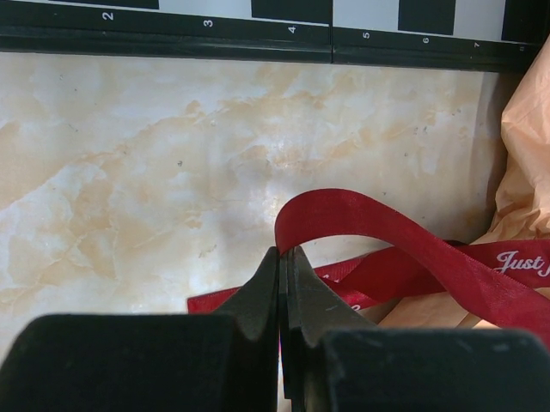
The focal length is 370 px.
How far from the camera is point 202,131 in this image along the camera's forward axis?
0.564 ft

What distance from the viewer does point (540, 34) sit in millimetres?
208

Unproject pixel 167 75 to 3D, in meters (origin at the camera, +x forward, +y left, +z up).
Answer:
(0.161, 0.047, 0.057)

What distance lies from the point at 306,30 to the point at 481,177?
0.528 ft

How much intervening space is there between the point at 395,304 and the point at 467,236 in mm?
70

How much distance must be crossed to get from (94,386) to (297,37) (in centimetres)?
15.6

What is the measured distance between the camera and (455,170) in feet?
0.765

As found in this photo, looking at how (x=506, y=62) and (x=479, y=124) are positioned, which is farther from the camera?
(x=479, y=124)

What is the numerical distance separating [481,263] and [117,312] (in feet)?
0.581

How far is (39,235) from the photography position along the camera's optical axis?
0.514 feet

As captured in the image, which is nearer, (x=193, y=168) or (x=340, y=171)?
(x=193, y=168)

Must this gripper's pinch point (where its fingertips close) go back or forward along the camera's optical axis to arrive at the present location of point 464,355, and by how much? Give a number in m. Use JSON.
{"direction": "back", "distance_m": 0.118}

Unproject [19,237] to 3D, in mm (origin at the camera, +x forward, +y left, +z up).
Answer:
(154, 105, -13)

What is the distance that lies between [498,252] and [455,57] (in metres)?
0.107

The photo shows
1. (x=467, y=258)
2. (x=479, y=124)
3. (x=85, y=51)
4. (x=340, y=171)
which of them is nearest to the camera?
(x=85, y=51)

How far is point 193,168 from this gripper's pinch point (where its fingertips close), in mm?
61

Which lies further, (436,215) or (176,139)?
(436,215)

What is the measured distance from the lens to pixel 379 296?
0.213 metres

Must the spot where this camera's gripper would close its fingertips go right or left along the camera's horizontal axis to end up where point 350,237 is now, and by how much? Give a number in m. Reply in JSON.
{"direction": "right", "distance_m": 0.039}

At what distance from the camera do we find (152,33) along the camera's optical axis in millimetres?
138

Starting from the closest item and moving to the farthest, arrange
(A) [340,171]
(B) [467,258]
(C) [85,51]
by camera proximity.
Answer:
1. (C) [85,51]
2. (B) [467,258]
3. (A) [340,171]

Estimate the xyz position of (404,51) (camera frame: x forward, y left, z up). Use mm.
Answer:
(177, -63, 75)

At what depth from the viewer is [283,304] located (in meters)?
0.090

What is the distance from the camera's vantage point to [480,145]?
23.7 centimetres

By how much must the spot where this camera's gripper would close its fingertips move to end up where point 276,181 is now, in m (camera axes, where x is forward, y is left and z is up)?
(0.041, 0.004, 0.032)

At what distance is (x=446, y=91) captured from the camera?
0.217 meters

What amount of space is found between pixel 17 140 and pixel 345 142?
149mm
